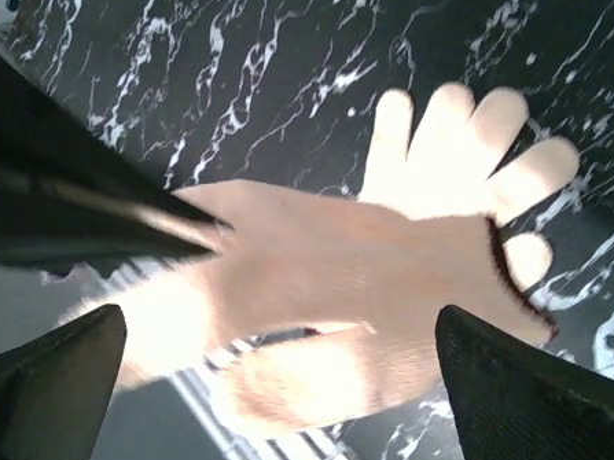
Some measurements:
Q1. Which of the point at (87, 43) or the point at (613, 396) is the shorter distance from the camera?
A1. point at (613, 396)

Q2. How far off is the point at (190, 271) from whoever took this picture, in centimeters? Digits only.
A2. 17.1

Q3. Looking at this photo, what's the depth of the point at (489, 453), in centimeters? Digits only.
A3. 11.1

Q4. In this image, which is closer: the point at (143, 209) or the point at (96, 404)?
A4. point at (96, 404)

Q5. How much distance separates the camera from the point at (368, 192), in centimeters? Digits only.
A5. 39.2

